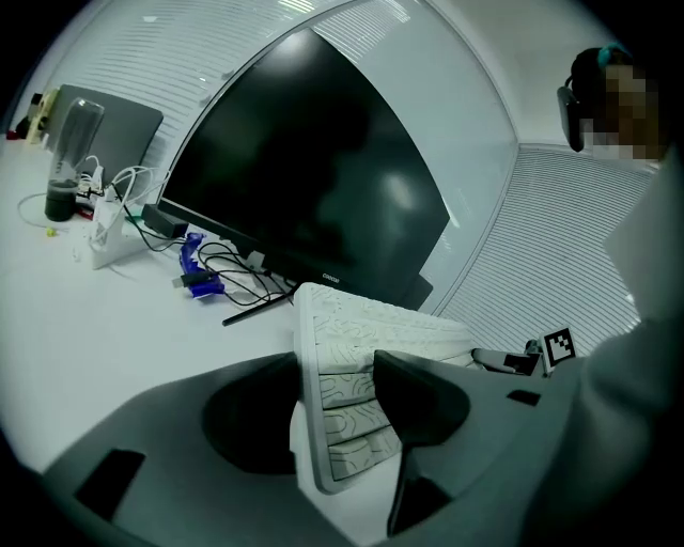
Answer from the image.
I need to know which of the dark monitor @ (311, 170) and pixel (189, 284) is farther from the camera. The dark monitor @ (311, 170).
What depth would a depth sensor at the camera report for pixel (355, 206)? Roughly 28.9cm.
If I drew a straight line from pixel (197, 286) to pixel (195, 264), how long would it be? Roughly 5.3cm.
